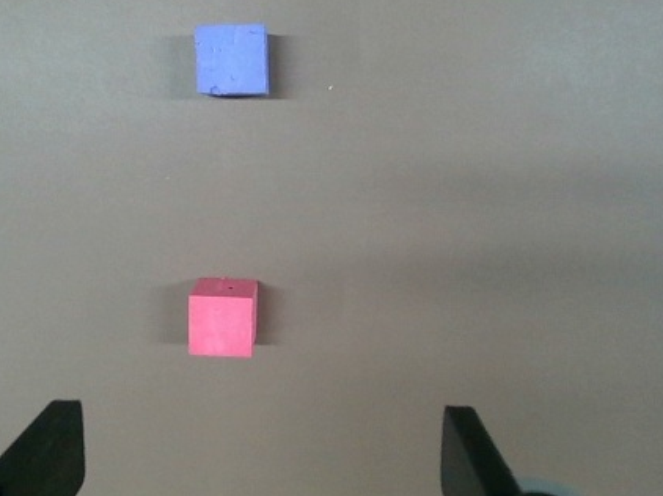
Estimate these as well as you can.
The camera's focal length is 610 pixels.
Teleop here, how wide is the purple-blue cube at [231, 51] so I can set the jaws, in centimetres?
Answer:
Maybe 6.0cm.
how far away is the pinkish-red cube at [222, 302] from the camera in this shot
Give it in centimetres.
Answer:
That's 56.8cm.
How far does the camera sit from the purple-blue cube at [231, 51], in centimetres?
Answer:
The purple-blue cube at [231, 51] sits about 53.0cm away.
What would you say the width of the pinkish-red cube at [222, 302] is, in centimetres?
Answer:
Somewhere near 6.2cm.
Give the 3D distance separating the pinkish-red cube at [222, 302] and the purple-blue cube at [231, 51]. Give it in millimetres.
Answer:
Close to 228mm.
